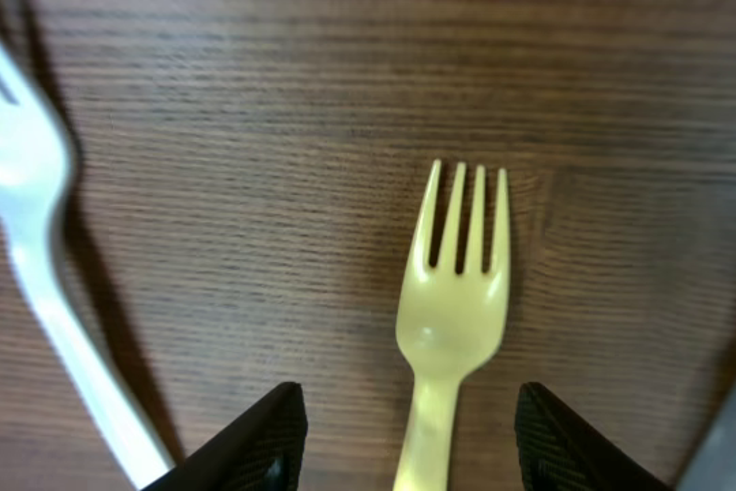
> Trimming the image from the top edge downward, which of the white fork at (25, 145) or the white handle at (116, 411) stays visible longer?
the white handle
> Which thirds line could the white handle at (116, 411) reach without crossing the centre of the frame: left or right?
left
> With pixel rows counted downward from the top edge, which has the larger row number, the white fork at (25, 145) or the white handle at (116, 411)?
the white handle
